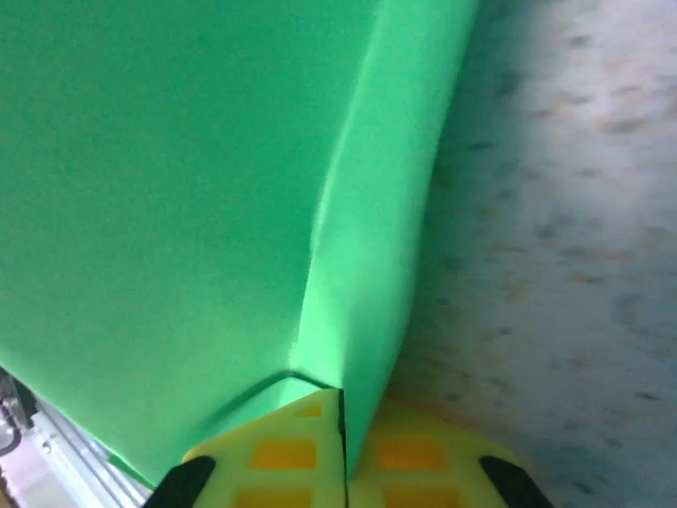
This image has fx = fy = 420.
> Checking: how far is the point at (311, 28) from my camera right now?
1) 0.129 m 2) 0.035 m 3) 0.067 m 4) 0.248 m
3
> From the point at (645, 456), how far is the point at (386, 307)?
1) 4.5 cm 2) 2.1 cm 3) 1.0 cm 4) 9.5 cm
1
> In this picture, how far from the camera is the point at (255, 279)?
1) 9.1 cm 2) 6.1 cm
1
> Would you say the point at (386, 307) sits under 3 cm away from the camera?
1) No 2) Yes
1
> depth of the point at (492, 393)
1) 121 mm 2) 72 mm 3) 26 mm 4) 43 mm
2
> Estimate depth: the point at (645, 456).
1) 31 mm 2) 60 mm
2
